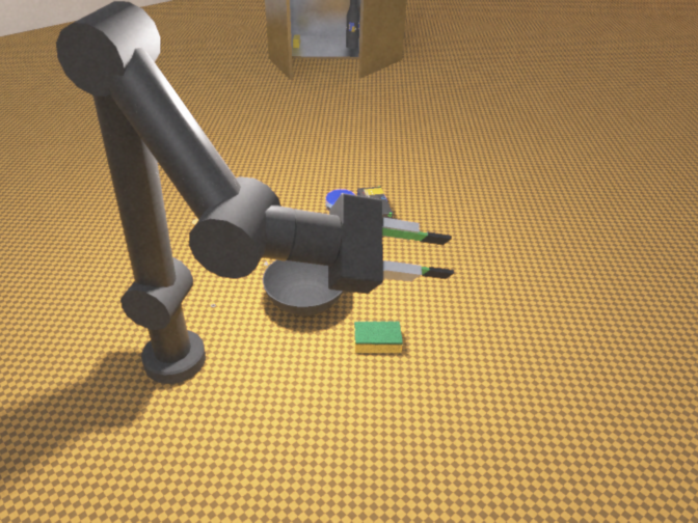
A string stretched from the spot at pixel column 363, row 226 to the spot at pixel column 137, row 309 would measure 0.47 m.
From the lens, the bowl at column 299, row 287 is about 1.33 m away.
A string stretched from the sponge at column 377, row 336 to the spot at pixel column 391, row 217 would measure 0.40 m.
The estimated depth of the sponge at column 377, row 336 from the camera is 1.18 m.
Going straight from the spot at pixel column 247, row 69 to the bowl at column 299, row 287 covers 1.47 m.
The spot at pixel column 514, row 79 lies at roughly 2.38 m from the camera.
